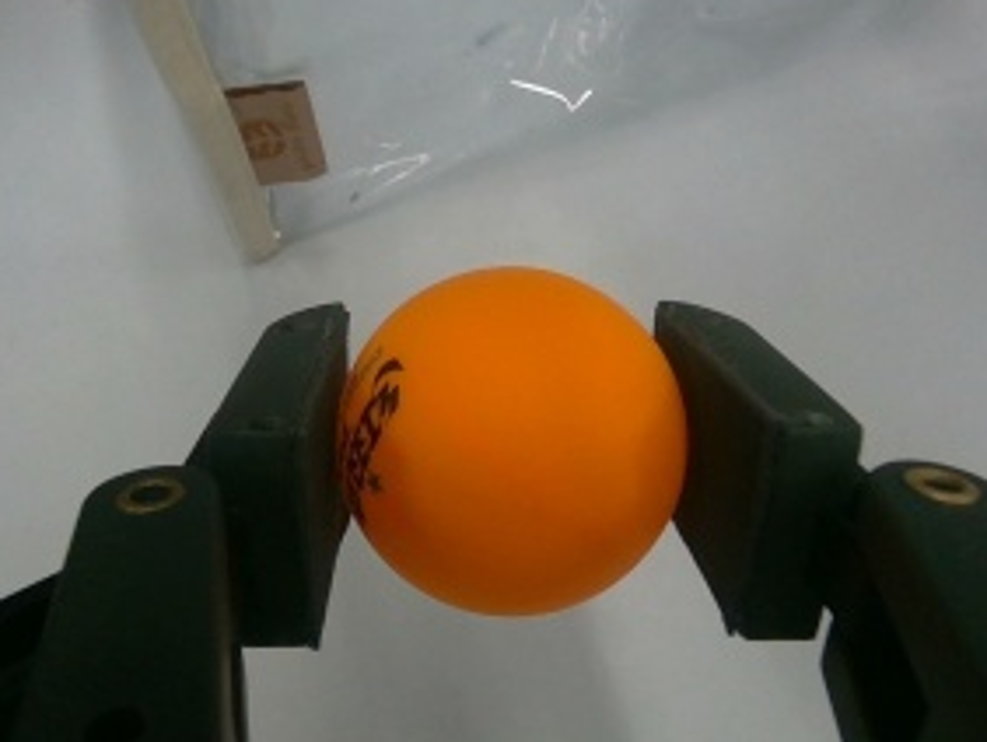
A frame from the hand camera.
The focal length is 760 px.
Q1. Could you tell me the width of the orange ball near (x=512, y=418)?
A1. 4.1 cm

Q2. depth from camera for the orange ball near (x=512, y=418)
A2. 8.3 cm

